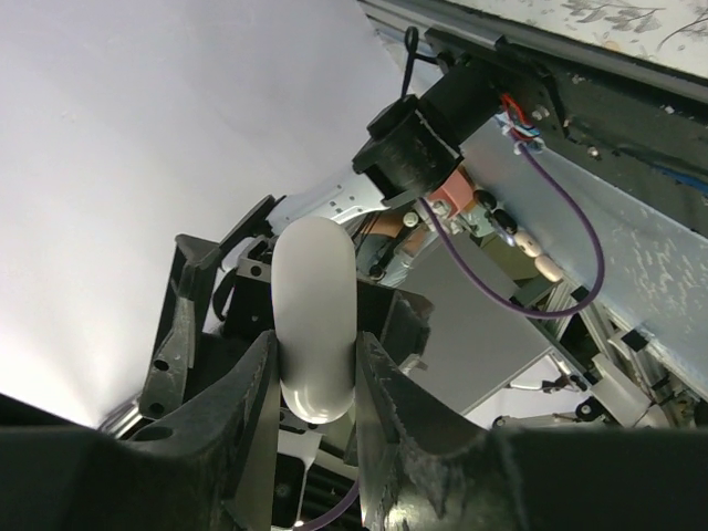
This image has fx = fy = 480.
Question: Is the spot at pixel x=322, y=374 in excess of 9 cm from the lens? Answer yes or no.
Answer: Yes.

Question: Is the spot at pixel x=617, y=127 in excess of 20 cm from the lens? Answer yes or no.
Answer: Yes.

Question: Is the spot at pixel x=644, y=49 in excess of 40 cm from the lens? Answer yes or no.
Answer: No.

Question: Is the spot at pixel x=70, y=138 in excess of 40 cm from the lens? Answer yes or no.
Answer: Yes.

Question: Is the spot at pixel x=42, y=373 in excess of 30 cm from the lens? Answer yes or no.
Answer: Yes.

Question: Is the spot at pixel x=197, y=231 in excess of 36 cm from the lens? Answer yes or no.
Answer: Yes.

